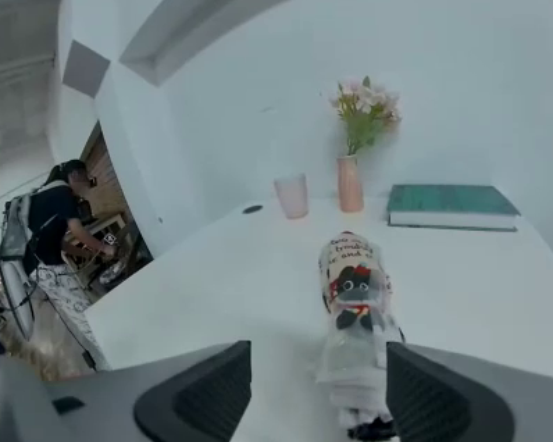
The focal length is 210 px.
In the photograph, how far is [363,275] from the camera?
0.576 ft

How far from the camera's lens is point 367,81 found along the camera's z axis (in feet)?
1.10

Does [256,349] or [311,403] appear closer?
[311,403]

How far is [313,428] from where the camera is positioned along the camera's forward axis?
0.12 meters

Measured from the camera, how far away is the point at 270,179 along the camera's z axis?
2.364 feet

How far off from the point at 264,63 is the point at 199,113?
353mm

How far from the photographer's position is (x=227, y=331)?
241mm

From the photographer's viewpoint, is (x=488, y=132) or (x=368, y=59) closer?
(x=488, y=132)

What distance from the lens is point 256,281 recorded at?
1.058 ft

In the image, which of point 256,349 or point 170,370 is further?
point 256,349

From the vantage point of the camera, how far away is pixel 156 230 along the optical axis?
1014mm

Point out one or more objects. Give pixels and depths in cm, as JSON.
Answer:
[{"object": "umbrella", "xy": [353, 288], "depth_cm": 16.8}]

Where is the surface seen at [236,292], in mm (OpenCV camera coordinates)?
(-62, 108, 309)

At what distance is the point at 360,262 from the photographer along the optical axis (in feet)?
0.63

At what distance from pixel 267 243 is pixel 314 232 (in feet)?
0.33

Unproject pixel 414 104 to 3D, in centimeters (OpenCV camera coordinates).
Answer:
(29.8, -27.1, 38.0)

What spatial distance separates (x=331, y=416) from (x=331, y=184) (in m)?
0.55

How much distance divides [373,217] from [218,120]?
2.094 ft
